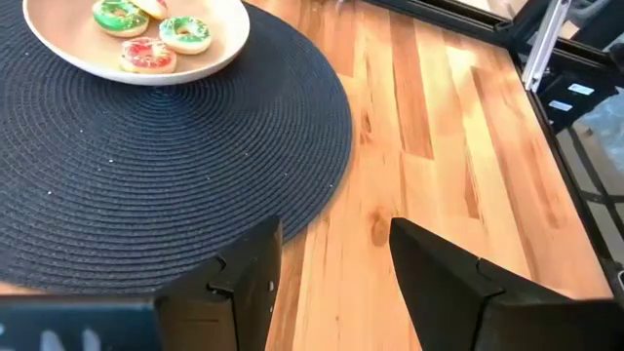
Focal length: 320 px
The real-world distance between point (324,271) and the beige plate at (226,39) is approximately 26.5 centimetres.
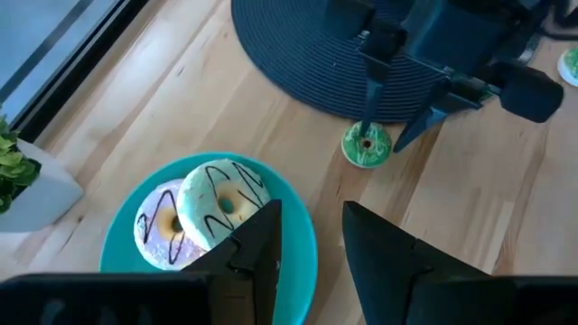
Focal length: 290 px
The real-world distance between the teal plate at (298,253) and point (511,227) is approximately 20.2 centimetres.
